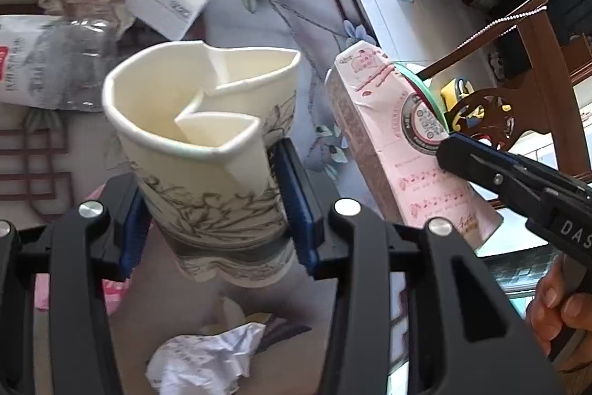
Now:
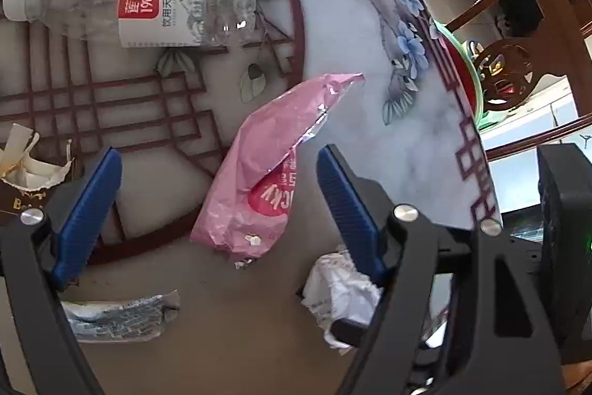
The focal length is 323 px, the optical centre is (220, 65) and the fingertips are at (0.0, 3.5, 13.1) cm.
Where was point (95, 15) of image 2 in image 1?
out of view
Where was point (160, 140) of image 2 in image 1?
[18, 194]
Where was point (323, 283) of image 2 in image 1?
[162, 366]
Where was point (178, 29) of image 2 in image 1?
[22, 94]
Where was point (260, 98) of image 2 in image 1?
[126, 166]
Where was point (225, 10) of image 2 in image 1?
[70, 77]
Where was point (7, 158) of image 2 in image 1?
out of view
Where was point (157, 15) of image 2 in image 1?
[1, 79]
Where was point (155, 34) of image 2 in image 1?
[3, 96]
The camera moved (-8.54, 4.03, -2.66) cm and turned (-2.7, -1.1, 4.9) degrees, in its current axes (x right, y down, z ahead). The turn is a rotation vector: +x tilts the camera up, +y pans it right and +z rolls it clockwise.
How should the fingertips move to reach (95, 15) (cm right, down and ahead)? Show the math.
Same point in image 1: out of view, so can't triangulate
Estimated depth ≈ 18.5 cm
Right of the camera ≈ -7.6 cm
Down from the camera ≈ -3.0 cm
From the fingertips = (right, down, depth) - fingertips = (-7.6, -3.0, 18.5) - (0.0, 3.5, 13.1) = (-7.6, -6.5, 5.4) cm
Between the fingers? no
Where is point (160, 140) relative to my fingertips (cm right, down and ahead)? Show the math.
Same point in image 1: (18, 194)
Lens distortion: too large to triangulate
Estimated depth ≈ 20.5 cm
Right of the camera ≈ -4.0 cm
Down from the camera ≈ 4.9 cm
From the fingertips = (right, down, depth) - fingertips = (-4.0, 4.9, 20.5) - (0.0, 3.5, 13.1) = (-4.0, 1.4, 7.4) cm
Between the fingers? no
